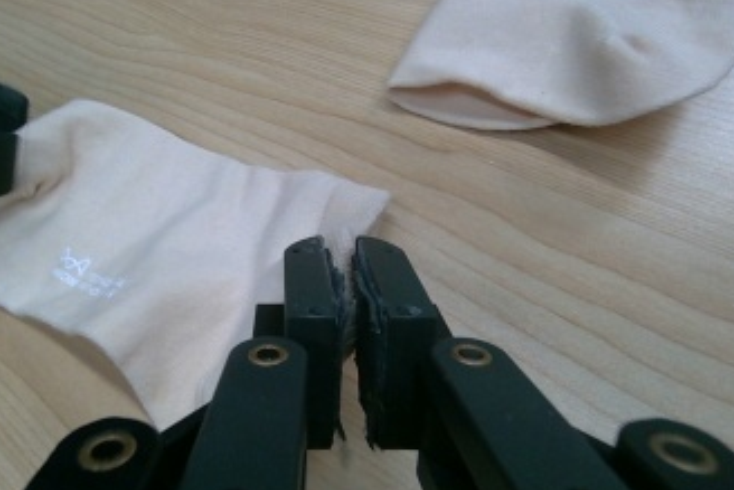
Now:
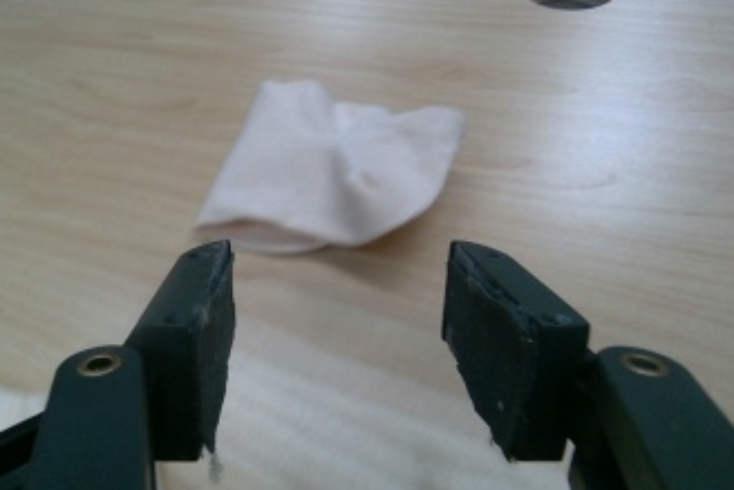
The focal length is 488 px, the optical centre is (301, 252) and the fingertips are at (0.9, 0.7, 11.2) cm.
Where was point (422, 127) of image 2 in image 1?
out of view
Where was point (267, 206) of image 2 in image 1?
[482, 71]
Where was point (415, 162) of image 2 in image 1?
[692, 30]
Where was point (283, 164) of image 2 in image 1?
[507, 23]
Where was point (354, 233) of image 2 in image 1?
[598, 111]
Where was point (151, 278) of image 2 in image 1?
[327, 140]
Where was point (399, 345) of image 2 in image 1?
[635, 248]
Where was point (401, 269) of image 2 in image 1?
[639, 165]
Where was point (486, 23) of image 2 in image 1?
out of view
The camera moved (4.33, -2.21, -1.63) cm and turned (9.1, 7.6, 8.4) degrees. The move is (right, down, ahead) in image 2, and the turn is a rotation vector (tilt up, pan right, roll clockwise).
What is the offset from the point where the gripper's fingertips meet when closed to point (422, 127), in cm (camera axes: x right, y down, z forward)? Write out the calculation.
In image 1: out of view, so can't triangulate
Depth ≈ 19.1 cm
Right of the camera = (x - centre x) * depth / focal length = (422 - 301) * 19.1 / 488 = 4.7 cm
Down from the camera = (y - centre y) * depth / focal length = (127 - 252) * 19.1 / 488 = -4.9 cm
From the fingertips = (right, down, depth) - fingertips = (4.7, -4.9, 19.1) - (0.9, 0.7, 11.2) = (3.8, -5.6, 7.9) cm
Would the fingertips close on that exact spot? no
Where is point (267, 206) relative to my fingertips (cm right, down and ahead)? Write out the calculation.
In image 1: (482, 71)
Lens distortion: small
Corrected for the turn = (482, 71) rotated by (-9.1, -7.6, -8.4) degrees = (385, 142)
Parallax in x = 385 - 267 = 118 px
Pixels from centre = 385 - 301 = 84 px
Depth = (focal length * move right - pixels from centre * move ahead) / parallax = (488 * 4.33 - 84 * (-1.63)) / 118 = (2113.04 - (-136.92)) / 118 = 2249.96 / 118 = 19.1 cm
Right of the camera = (x - centre x) * depth / focal length = (267 - 301) * 19.1 / 488 = -1.3 cm
Down from the camera = (y - centre y) * depth / focal length = (206 - 252) * 19.1 / 488 = -1.8 cm
From the fingertips = (right, down, depth) - fingertips = (-1.3, -1.8, 19.1) - (0.9, 0.7, 11.2) = (-2.2, -2.5, 7.9) cm
Would the fingertips close on that exact spot? no
